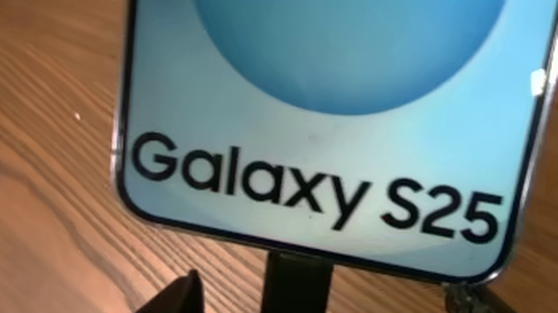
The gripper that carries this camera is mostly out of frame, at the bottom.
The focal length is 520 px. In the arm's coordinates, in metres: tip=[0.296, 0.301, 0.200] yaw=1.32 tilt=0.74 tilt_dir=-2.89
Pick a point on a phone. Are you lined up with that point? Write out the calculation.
Phone: pixel (350, 11)
Going straight down, the gripper lands at: (327, 302)
Offset right in the picture: about 0.013 m
Offset up in the picture: about 0.047 m
Picture right, in the arm's axes = (cos(yaw), sin(yaw)) = (cos(1.32), sin(1.32)) = (0.248, 0.969)
Picture up, in the arm's axes = (-sin(yaw), cos(yaw)) = (-0.969, 0.248)
Move = offset right * picture right + offset up * picture up = 0.013 * (0.248, 0.969) + 0.047 * (-0.969, 0.248) = (-0.042, 0.024) m
New position = tip + move = (0.296, 0.301) + (-0.042, 0.024) = (0.254, 0.325) m
Distance to move = sqrt((-0.042)^2 + 0.024^2) = 0.048 m
Lined up (within 0.02 m)? 0.048 >= 0.02, so no
